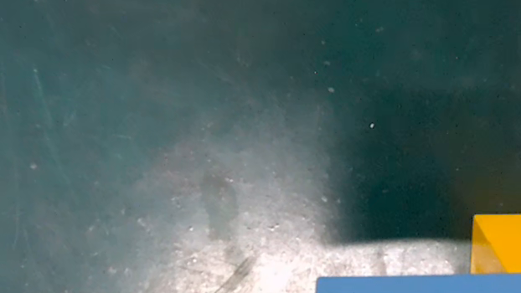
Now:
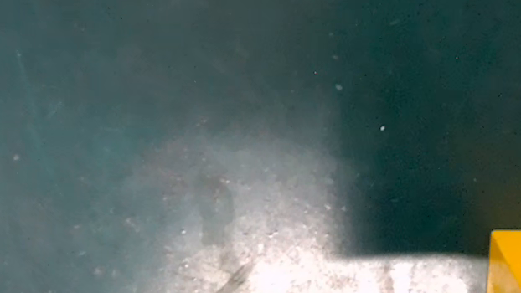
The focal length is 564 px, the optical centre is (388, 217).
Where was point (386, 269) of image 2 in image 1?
[379, 254]
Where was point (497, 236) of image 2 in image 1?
[478, 219]
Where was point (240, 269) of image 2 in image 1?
[245, 261]
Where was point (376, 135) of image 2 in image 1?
[366, 132]
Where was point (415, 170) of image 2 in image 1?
[402, 162]
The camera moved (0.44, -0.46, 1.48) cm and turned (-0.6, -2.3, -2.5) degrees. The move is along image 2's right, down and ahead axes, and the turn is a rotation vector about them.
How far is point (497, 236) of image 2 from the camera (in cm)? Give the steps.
In image 1: (478, 219)
Lens distortion: small
Corrected for the turn = (478, 219) rotated by (0.6, 2.3, 2.5) degrees = (501, 218)
Parallax in y = 218 − 236 = -18 px
Pixels from centre = 218 − 217 = 1 px
Depth = (focal length × move down − pixels from centre × move ahead) ÷ parallax = (564 × (-0.46) − 1 × 1.48) ÷ (-18) = (-259.44 − 1.48) ÷ (-18) = -260.92 ÷ (-18) = 14.5 cm
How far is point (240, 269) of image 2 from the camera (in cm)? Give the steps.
In image 1: (245, 261)
Lens distortion: small
Corrected for the turn = (245, 261) rotated by (0.6, 2.3, 2.5) degrees = (267, 249)
Parallax in x = 267 − 240 = 27 px
Pixels from centre = 267 − 388 = -121 px
Depth = (focal length × move right − pixels from centre × move ahead) ÷ parallax = (564 × 0.44 − (-121) × 1.48) ÷ 27 = (248.16 − (-179.08)) ÷ 27 = 427.24 ÷ 27 = 15.8 cm
